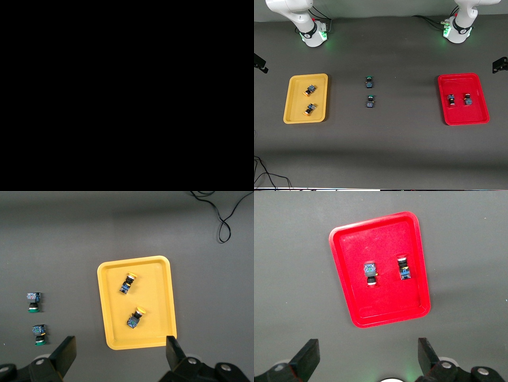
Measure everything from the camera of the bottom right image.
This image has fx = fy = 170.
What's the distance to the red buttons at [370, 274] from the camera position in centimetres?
51.5 centimetres
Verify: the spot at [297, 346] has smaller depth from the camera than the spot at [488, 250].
no
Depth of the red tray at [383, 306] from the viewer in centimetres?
58.3 centimetres
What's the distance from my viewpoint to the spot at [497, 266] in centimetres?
54.6 centimetres
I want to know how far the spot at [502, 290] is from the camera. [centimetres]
56.9 centimetres
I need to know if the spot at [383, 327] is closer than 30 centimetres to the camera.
no
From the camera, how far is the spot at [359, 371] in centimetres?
66.1 centimetres
